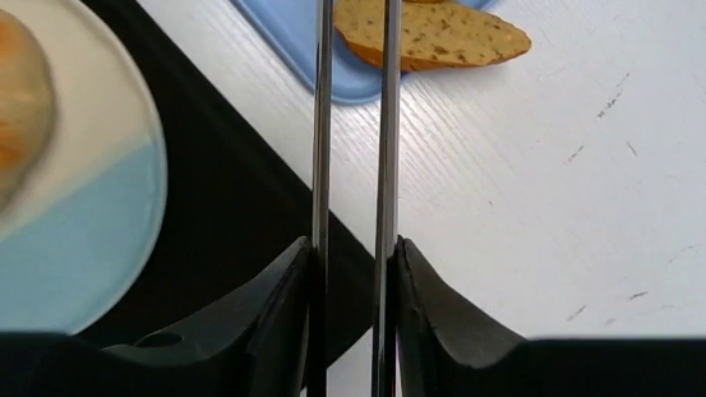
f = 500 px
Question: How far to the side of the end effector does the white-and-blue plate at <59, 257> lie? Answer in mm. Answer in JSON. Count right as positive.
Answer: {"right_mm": -161}

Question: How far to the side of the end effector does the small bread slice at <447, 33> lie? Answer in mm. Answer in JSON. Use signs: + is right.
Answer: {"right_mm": 42}

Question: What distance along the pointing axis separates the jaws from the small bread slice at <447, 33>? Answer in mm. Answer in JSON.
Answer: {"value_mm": 144}

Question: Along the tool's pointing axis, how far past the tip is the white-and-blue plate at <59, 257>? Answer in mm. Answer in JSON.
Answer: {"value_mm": 56}

